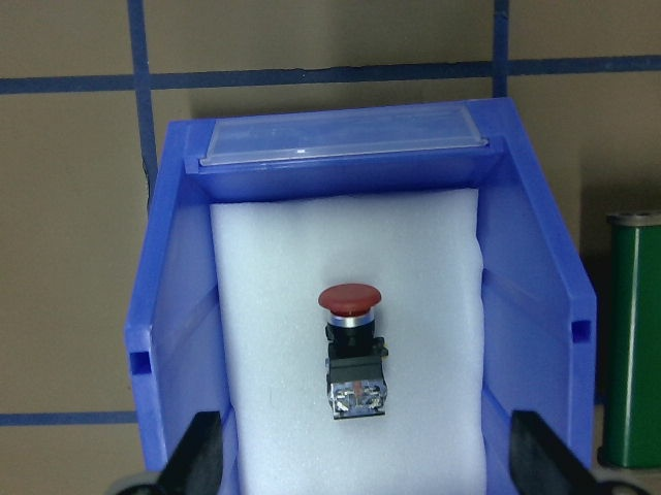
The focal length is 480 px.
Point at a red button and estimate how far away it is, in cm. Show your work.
Position in the image: (347, 299)
Endpoints: (318, 300), (380, 300)
Span in pixels = 380 - 318 = 62 px
True span ≈ 3.6 cm
Distance = focal length * true span / span in pixels = 480 * 3.6 / 62 = 27.9 cm
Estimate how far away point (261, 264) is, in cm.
30.2
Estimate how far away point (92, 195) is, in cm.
32.6
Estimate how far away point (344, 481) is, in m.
0.327
